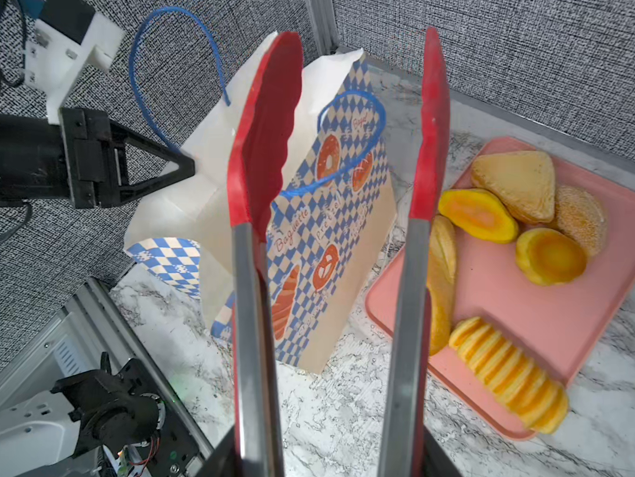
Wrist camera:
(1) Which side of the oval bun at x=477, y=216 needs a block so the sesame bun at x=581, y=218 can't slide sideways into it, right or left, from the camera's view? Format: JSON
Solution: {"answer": "right"}
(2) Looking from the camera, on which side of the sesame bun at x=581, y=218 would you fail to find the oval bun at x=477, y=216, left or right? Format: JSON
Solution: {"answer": "right"}
